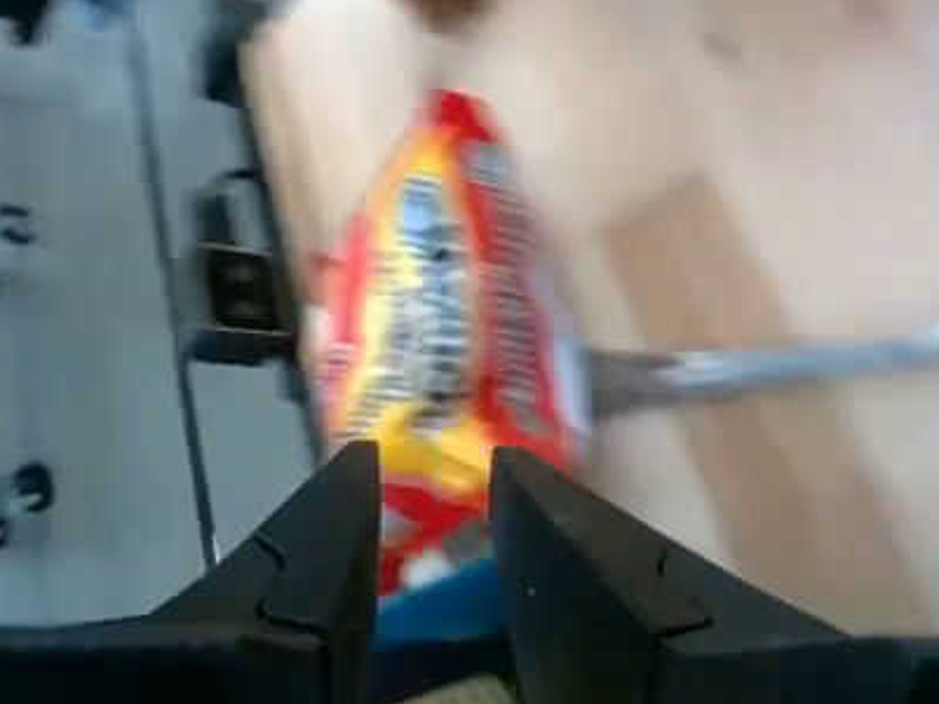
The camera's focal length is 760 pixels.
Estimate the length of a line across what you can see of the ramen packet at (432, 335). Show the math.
Physical size ≈ 8.2 cm
Edge pixels: (316, 374), (556, 294)
Size in pixels = sqrt((556 - 316)^2 + (374 - 294)^2) = 253 px
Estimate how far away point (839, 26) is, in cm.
19.0
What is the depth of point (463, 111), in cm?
21.9
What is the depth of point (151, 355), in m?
2.285
